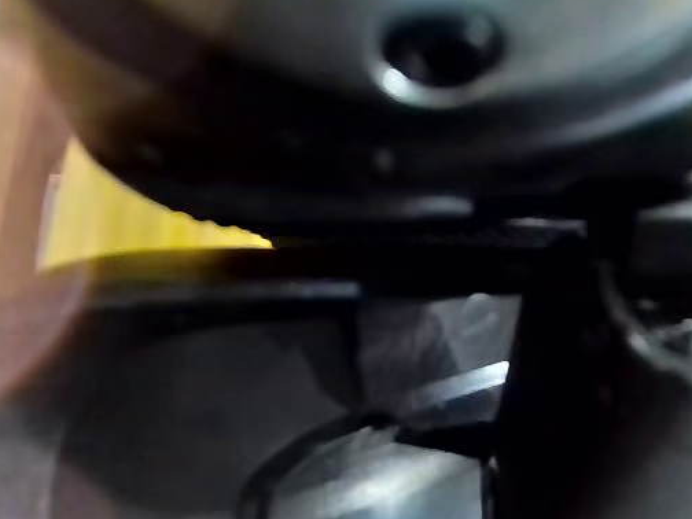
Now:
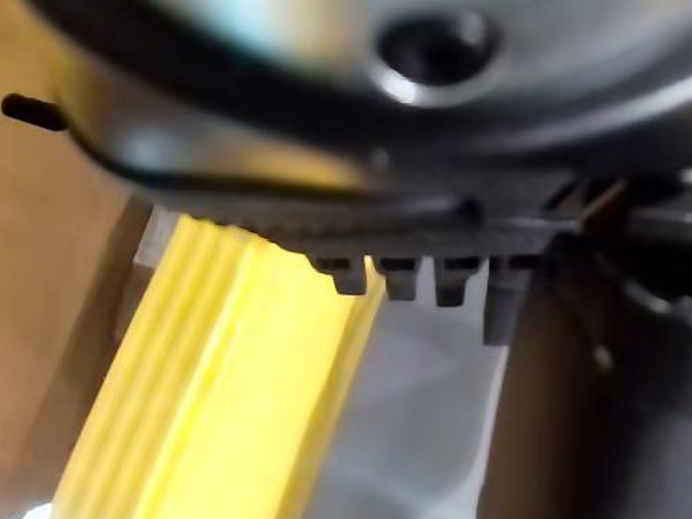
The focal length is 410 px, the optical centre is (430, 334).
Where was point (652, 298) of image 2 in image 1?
on the gripper
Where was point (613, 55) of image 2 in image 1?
moved
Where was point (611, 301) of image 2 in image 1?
on the gripper
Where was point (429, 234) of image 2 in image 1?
on the gripper
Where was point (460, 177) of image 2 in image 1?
on the gripper
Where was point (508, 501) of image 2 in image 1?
on the gripper
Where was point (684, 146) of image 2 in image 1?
on the gripper
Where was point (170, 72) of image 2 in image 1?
on the gripper
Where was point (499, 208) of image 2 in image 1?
on the gripper
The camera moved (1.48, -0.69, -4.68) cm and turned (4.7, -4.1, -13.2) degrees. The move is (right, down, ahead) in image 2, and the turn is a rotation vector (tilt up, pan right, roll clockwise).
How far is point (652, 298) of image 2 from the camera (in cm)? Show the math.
Match in image 1: it moves with the camera, so can't triangulate
Estimated depth ≈ 4.3 cm
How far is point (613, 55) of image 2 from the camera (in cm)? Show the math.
Match in image 1: it moved, so can't triangulate
Estimated depth ≈ 4.2 cm
